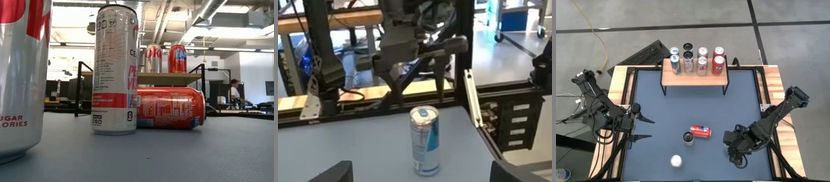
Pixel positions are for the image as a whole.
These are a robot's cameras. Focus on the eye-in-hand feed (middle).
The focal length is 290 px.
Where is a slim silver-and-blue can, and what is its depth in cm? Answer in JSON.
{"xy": [424, 141], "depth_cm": 52.6}
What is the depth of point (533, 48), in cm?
313.6
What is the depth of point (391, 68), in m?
0.461
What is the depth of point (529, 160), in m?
1.708
